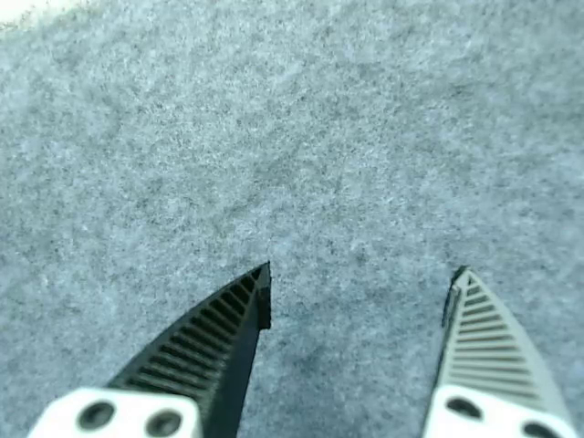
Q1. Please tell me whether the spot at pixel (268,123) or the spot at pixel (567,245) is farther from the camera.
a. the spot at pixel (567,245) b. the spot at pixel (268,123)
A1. b

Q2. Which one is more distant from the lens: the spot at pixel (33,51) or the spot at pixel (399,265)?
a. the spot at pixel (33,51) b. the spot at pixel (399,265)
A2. a

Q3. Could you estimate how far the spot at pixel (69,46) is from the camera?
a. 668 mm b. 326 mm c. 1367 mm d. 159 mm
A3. d

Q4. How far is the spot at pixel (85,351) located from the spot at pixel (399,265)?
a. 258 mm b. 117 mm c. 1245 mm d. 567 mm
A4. b

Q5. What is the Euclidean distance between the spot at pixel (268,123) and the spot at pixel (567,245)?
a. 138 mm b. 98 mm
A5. b

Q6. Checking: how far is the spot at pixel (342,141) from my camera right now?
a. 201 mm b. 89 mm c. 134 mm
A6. c

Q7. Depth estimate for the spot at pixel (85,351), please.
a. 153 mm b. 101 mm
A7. a

